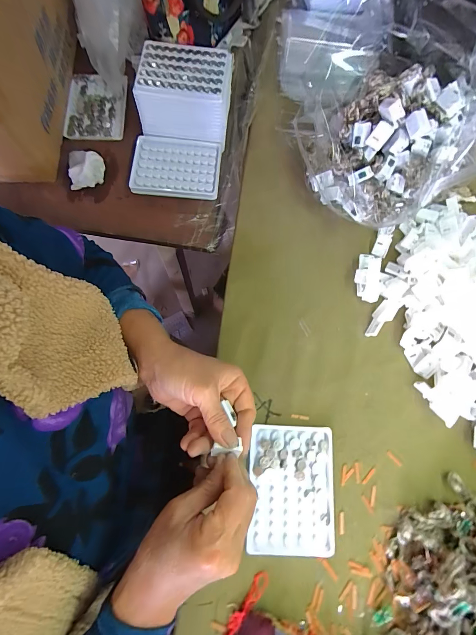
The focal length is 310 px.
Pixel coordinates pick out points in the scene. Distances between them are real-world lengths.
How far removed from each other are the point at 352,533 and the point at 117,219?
0.51 m

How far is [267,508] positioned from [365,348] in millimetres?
220

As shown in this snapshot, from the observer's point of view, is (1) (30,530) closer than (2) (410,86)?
Yes

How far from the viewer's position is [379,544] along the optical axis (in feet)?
1.12

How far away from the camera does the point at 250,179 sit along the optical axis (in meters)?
0.45

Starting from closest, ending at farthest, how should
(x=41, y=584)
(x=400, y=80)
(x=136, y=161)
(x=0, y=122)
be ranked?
(x=41, y=584) → (x=400, y=80) → (x=0, y=122) → (x=136, y=161)

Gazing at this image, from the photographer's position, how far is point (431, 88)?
0.36 metres

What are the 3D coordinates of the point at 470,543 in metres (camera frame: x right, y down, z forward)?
(0.246, 0.239, 0.328)

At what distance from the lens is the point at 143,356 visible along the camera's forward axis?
11.95 inches

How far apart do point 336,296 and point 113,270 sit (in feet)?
0.94

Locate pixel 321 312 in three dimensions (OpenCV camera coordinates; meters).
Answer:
(0.108, -0.007, 0.402)

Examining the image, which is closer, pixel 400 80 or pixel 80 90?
pixel 400 80

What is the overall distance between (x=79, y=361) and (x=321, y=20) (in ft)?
2.12

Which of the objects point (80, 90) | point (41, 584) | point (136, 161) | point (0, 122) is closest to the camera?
point (41, 584)

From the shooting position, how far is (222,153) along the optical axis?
19.87 inches

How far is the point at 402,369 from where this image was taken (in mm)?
390

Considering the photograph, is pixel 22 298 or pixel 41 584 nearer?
pixel 22 298

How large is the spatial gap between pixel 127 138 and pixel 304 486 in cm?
55.2

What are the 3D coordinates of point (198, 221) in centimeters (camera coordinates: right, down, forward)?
(-5.9, -14.6, 47.1)

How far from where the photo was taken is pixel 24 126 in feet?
1.33

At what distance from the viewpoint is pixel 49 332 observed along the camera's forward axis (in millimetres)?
270

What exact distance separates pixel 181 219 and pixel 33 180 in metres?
0.23

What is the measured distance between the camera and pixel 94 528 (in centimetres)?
28.9
